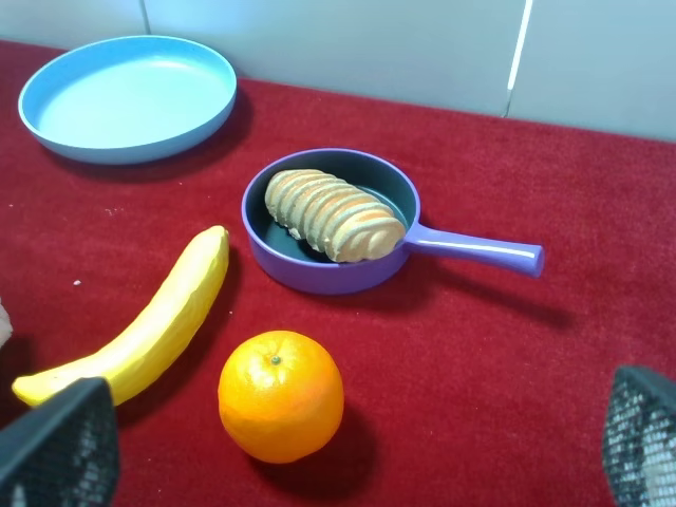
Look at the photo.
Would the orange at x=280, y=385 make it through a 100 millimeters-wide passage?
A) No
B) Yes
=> B
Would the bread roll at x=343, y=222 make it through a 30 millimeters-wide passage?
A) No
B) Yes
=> A
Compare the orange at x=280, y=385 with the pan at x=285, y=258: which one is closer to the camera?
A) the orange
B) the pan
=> A
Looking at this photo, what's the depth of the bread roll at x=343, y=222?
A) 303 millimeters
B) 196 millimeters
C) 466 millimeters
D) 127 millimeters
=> C
